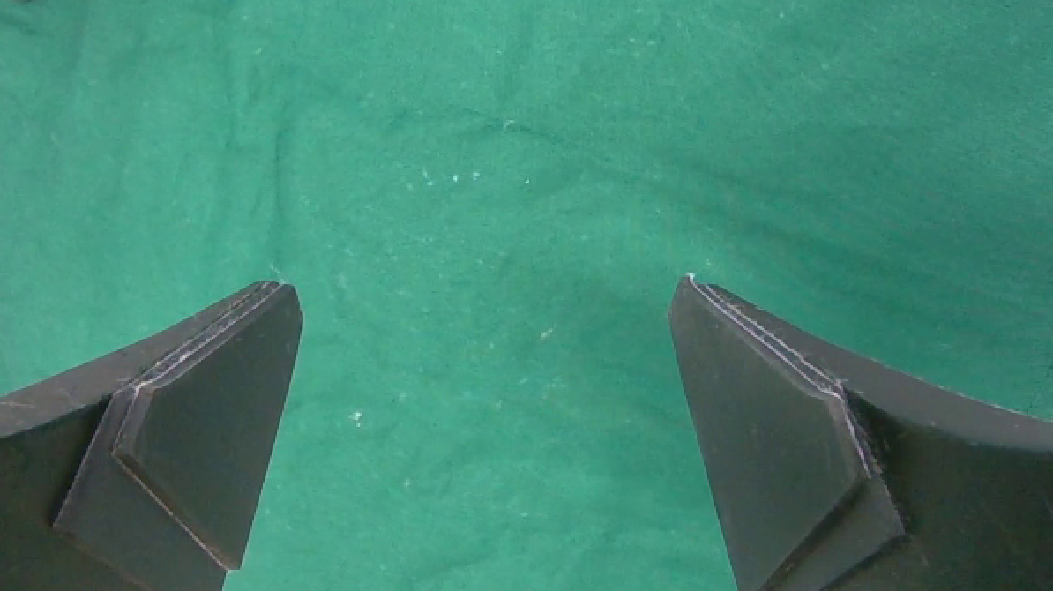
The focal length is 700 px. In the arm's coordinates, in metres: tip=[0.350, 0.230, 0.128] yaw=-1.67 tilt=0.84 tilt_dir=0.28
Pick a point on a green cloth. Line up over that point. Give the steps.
Green cloth: at (475, 60)
Where the gripper would land: (597, 221)
Gap right in the image ≈ -0.050 m
Gap up in the image ≈ 0.061 m
Image right, in the arm's axes = (cos(yaw), sin(yaw)) = (cos(-1.67), sin(-1.67)) = (-0.099, -0.995)
Image up, in the arm's axes = (-sin(yaw), cos(yaw)) = (0.995, -0.099)
Move = gap right × image right + gap up × image up = -0.050 × (-0.099, -0.995) + 0.061 × (0.995, -0.099) = (0.066, 0.044) m
Target = tip + move = (0.350, 0.230) + (0.066, 0.044) = (0.416, 0.274) m
Distance to move = √(0.066² + 0.044²) = 0.079 m
Lined up before the move (within 0.02 m)? 0.079 ≥ 0.02, so no
